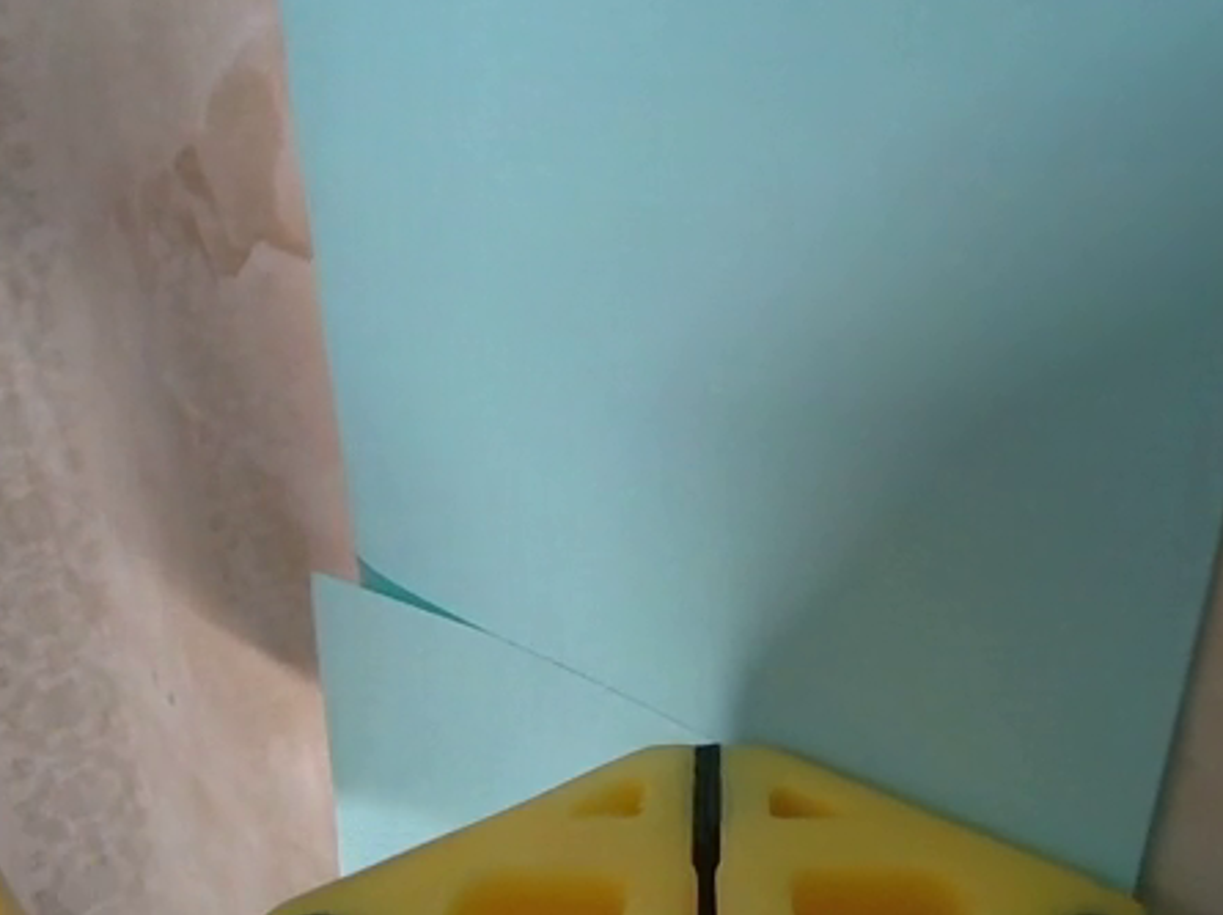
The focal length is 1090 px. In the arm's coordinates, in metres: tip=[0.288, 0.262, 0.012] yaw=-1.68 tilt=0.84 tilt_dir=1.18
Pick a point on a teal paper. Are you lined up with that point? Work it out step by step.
Teal paper: pixel (801, 100)
Going straight down, the gripper lands at: (740, 787)
Gap right in the picture ~ 0.007 m
Gap up in the picture ~ 0.058 m
Picture right, in the arm's axes = (cos(yaw), sin(yaw)) = (cos(-1.68), sin(-1.68)) = (-0.109, -0.994)
Picture up, in the arm's axes = (-sin(yaw), cos(yaw)) = (0.994, -0.109)
Move = gap right * picture right + gap up * picture up = 0.007 * (-0.109, -0.994) + 0.058 * (0.994, -0.109) = (0.057, -0.013) m
New position = tip + move = (0.288, 0.262) + (0.057, -0.013) = (0.345, 0.249) m
Distance to move = sqrt(0.057**2 + (-0.013)**2) = 0.058 m
Lined up (within 0.02 m)? 0.058 >= 0.02, so no
